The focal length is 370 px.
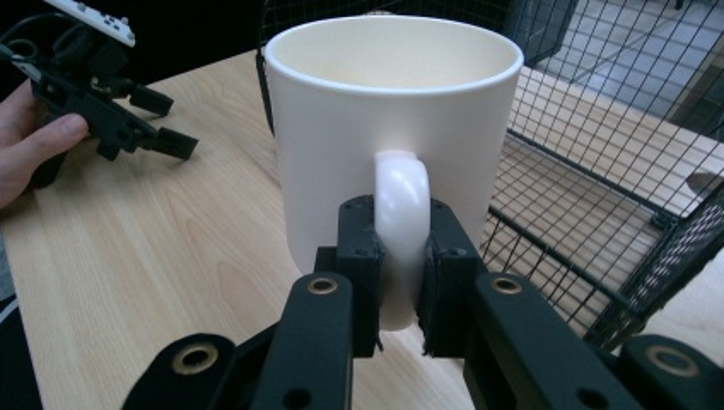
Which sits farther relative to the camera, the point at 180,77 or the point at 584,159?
the point at 180,77

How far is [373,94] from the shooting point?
0.081 meters

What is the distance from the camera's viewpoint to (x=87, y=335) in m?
0.250

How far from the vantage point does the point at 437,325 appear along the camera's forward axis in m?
0.077

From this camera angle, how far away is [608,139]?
14.54 inches

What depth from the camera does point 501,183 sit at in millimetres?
340

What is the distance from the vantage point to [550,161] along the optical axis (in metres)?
0.361

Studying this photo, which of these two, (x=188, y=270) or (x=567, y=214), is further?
(x=567, y=214)

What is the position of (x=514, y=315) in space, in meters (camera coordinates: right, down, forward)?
(0.026, 0.018, 0.062)

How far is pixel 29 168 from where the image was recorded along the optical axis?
0.298 metres

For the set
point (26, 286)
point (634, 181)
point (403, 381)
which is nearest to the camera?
point (403, 381)

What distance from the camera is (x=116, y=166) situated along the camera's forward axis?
37.2 cm

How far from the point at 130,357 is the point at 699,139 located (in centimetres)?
54.8

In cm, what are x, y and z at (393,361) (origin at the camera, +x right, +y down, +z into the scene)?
(2.1, 9.9, 23.5)

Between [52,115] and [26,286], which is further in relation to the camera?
[52,115]

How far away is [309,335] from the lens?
5.7 centimetres

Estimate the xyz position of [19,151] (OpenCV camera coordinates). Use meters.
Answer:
(-0.268, -0.043, 0.290)

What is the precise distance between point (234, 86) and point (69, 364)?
0.353m

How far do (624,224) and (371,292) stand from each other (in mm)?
319

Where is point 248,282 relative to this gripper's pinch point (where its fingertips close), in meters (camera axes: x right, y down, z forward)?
(-0.093, 0.049, 0.165)

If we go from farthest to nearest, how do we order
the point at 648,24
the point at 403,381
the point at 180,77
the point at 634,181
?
1. the point at 648,24
2. the point at 180,77
3. the point at 634,181
4. the point at 403,381

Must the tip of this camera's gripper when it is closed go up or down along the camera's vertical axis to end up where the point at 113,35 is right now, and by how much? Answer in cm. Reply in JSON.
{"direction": "up", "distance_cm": 14.7}

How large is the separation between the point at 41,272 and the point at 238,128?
218mm

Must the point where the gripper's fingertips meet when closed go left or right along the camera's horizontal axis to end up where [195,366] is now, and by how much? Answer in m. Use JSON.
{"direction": "left", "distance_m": 0.034}

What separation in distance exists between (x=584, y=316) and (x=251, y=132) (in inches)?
13.79

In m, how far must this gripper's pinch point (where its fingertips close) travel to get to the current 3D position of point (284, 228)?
0.213

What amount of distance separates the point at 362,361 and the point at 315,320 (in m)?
0.192
